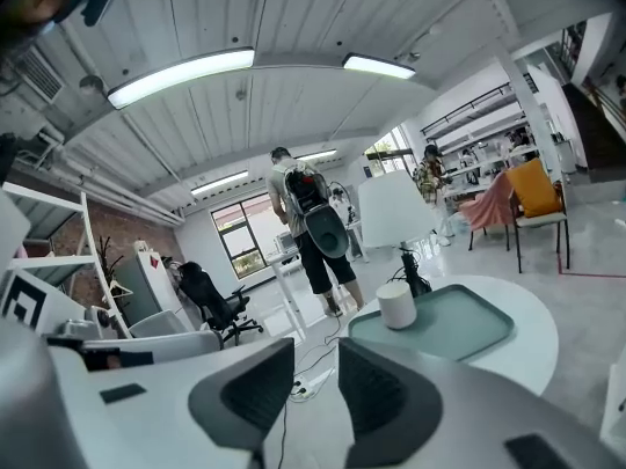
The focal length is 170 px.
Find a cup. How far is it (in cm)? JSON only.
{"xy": [397, 303], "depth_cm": 35.2}
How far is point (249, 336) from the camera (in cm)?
203.9
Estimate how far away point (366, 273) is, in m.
2.703
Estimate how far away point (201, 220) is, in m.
4.094
